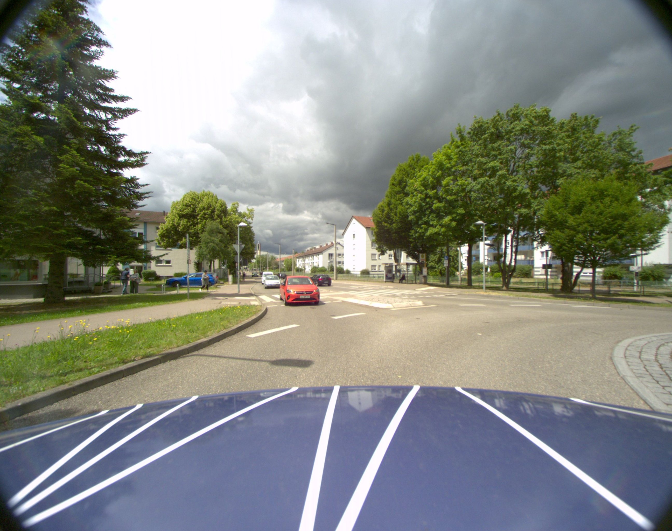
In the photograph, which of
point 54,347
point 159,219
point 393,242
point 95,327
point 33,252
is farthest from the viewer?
point 159,219

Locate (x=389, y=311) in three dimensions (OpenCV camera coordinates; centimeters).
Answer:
(210, 177, 959)

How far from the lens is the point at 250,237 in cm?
5623

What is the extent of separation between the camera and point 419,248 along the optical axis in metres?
26.7

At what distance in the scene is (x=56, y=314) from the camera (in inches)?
344

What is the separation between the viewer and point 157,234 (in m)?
37.5

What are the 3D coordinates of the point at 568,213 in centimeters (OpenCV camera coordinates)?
(1374, -324, 1400)

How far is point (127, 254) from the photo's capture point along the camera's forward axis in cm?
1136

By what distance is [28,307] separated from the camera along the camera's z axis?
10.7 meters

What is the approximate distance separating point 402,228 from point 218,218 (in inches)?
1031

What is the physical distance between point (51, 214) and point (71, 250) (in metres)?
1.57

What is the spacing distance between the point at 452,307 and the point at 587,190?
10.1 meters

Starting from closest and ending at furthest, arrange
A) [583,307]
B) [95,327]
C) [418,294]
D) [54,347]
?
[54,347]
[95,327]
[583,307]
[418,294]

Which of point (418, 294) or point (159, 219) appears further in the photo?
point (159, 219)

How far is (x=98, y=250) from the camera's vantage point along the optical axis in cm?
1023

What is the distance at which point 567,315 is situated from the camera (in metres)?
9.45

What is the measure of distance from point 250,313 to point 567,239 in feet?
55.2

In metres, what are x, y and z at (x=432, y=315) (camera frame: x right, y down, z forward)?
(3.56, 1.77, 8.83)

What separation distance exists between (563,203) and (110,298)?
89.9 feet

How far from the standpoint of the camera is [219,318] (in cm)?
793

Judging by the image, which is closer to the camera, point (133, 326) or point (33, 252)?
point (133, 326)

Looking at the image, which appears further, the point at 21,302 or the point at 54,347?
the point at 21,302

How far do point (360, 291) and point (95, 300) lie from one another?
16.9 m
